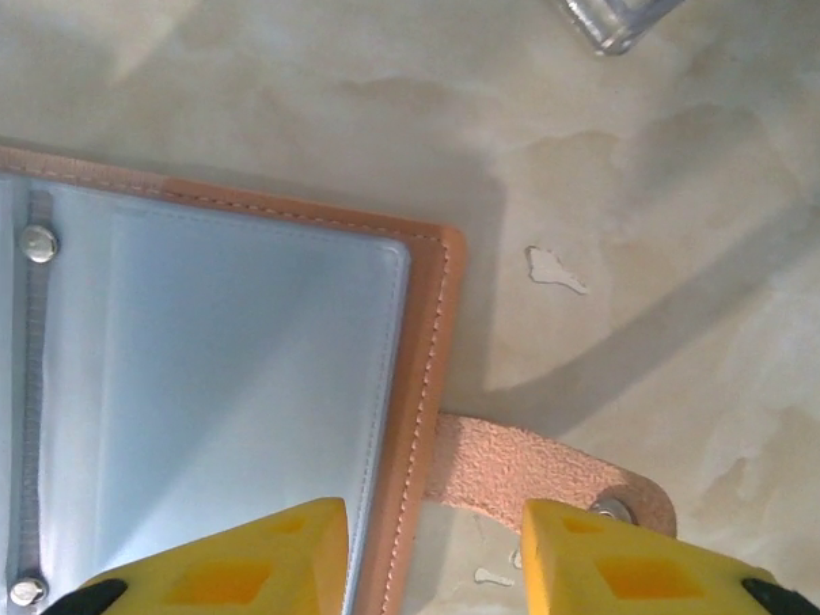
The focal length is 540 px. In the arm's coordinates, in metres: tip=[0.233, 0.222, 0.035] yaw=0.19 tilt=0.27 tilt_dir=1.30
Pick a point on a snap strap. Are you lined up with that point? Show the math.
Snap strap: at (543, 473)
Spot straight below the gripper: (422, 461)
Gap right in the picture ≈ 0.028 m
Gap up in the picture ≈ -0.006 m
Picture right, in the arm's axes = (cos(yaw), sin(yaw)) = (cos(0.19), sin(0.19)) = (0.982, 0.189)
Picture up, in the arm's axes = (-sin(yaw), cos(yaw)) = (-0.189, 0.982)
Move = gap right × picture right + gap up × picture up = 0.028 × (0.982, 0.189) + (-0.006) × (-0.189, 0.982) = (0.029, -0.001) m
Goal = tip + move = (0.233, 0.222) + (0.029, -0.001) = (0.262, 0.221) m
Length of the move = √(0.029² + (-0.001)²) = 0.029 m
Lined up (within 0.02 m)? 0.029 ≥ 0.02, so no
